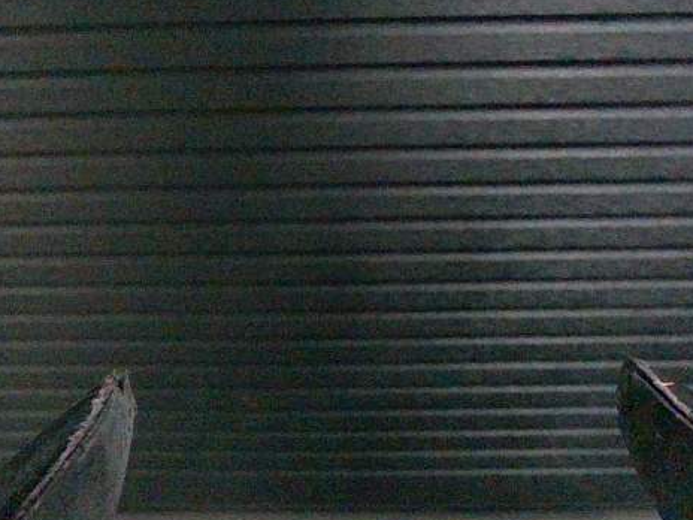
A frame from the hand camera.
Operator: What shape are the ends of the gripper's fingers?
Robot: Tapered to a point
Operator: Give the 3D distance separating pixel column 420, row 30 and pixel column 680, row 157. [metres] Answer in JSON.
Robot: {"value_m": 0.159}
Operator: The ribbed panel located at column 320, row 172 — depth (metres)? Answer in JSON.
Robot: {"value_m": 0.332}
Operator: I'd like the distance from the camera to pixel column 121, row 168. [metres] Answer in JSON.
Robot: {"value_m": 0.328}
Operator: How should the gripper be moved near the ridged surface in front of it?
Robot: Move it slowly and keep the finger tips from scraping or catching on the ridges.
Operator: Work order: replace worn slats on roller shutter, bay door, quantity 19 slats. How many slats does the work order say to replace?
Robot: 19 slats
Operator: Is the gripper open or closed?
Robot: The gripper is open, with its two fingers spread wide apart.
